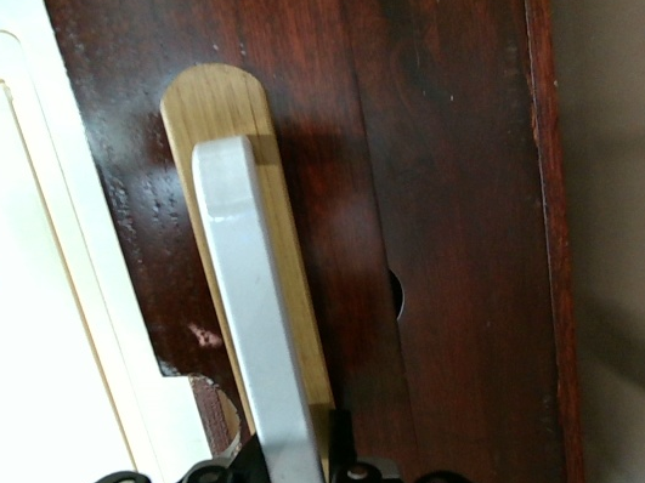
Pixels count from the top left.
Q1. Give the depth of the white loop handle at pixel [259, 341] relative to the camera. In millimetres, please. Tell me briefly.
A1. The distance between the lens and the white loop handle at pixel [259, 341] is 116 millimetres.

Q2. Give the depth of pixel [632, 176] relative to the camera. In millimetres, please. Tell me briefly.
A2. The distance between the lens and pixel [632, 176] is 190 millimetres.

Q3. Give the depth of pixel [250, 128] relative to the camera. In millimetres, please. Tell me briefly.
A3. The distance between the lens and pixel [250, 128] is 127 millimetres.

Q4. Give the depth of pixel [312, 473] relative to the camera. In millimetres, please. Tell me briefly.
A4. The distance between the lens and pixel [312, 473] is 123 millimetres.

